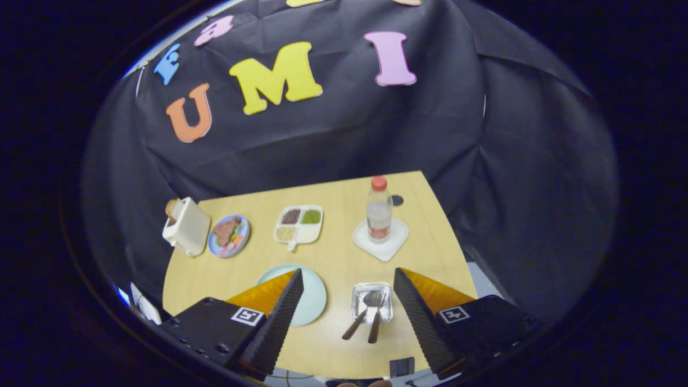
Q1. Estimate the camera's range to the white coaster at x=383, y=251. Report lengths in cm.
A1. About 44.4 cm from the camera.

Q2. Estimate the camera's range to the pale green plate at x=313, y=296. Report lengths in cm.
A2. About 36.0 cm from the camera.

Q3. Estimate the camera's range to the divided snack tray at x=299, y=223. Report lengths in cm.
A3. About 55.4 cm from the camera.

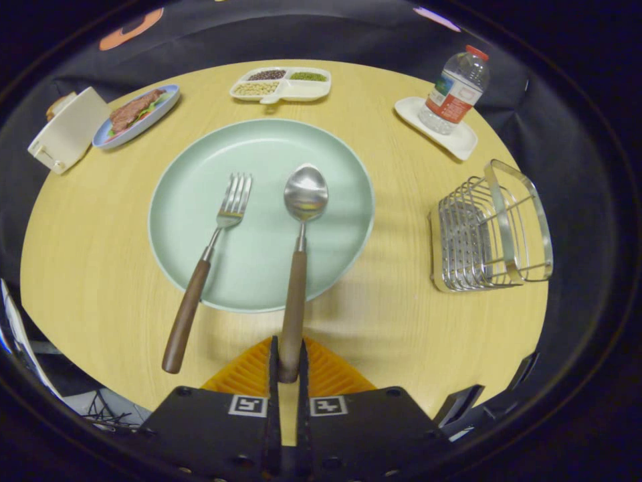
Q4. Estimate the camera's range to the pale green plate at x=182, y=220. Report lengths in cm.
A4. About 16.5 cm from the camera.

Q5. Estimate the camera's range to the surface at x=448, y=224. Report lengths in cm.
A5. About 16.6 cm from the camera.

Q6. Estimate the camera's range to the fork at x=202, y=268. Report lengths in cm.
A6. About 13.2 cm from the camera.

